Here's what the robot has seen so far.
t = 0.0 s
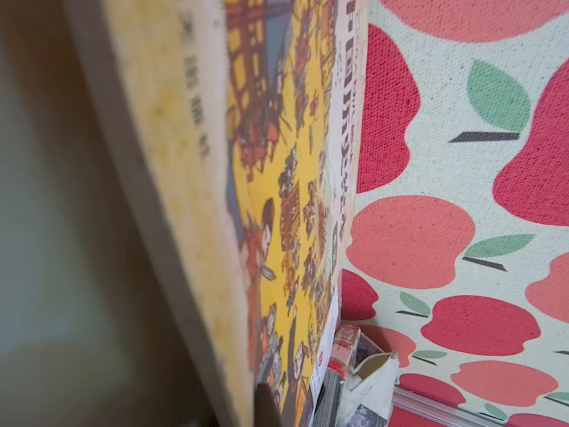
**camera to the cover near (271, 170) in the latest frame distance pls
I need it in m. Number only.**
0.082

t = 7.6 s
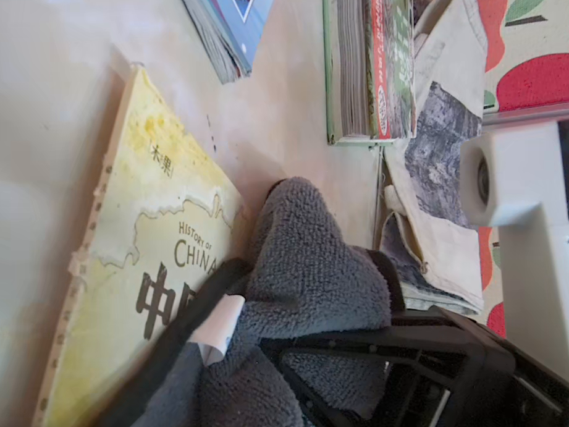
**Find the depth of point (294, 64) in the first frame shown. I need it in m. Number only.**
0.089

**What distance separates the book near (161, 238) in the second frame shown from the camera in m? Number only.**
0.134

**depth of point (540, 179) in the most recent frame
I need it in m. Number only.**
0.134

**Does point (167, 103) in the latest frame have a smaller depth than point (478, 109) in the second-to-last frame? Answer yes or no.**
yes

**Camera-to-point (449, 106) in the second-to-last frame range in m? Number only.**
0.277

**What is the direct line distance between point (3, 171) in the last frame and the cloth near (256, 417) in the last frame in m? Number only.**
0.102

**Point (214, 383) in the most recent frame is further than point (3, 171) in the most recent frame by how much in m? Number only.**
0.052

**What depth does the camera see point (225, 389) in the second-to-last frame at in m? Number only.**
0.068

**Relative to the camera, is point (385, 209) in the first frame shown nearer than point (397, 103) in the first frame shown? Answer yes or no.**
no

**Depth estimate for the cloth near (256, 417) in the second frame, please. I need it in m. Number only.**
0.132

